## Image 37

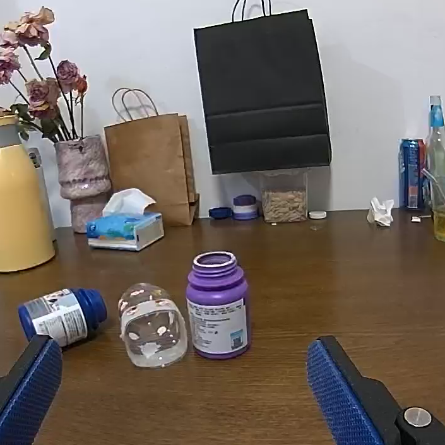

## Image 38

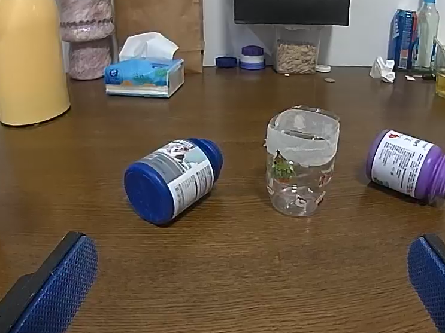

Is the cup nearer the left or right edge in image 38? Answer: Right
